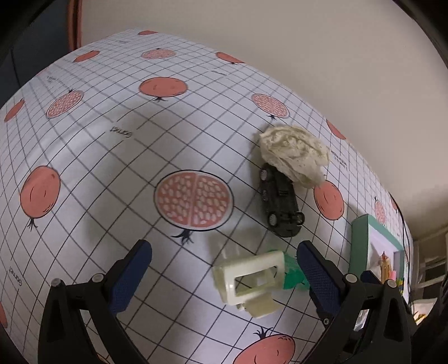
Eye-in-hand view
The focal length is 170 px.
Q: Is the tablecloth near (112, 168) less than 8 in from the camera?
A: Yes
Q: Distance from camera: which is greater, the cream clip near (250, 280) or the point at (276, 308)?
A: The cream clip near (250, 280)
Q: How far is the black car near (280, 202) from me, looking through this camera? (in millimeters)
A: About 149 mm
